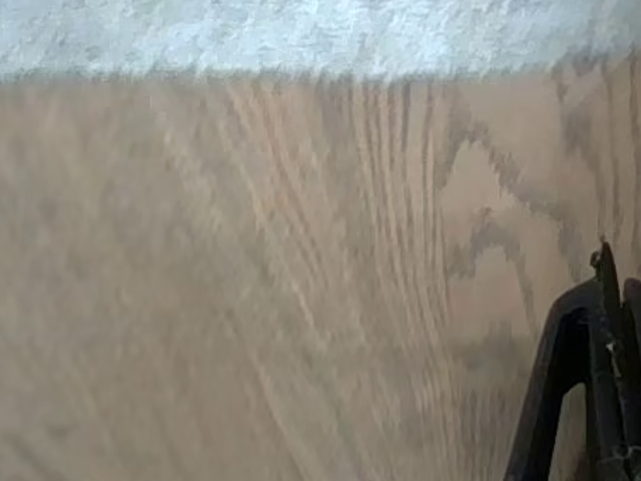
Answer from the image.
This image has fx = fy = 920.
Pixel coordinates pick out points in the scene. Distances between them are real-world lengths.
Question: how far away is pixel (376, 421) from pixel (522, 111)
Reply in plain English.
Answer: The segment joining pixel (522, 111) and pixel (376, 421) has a length of 287 millimetres.

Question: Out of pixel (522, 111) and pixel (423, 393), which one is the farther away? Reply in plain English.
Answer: In terms of distance to the camera, between pixel (522, 111) and pixel (423, 393) the larger belongs to pixel (423, 393).

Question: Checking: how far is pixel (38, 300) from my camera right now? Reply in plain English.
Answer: The range from the camera to pixel (38, 300) is 554 millimetres.

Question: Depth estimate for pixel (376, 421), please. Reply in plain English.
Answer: The depth at pixel (376, 421) is 649 millimetres.

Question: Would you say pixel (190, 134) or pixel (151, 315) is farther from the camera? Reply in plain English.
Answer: Looking at pixel (190, 134) and pixel (151, 315), the one further back is pixel (151, 315).

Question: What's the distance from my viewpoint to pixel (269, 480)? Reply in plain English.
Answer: The depth at pixel (269, 480) is 710 millimetres.

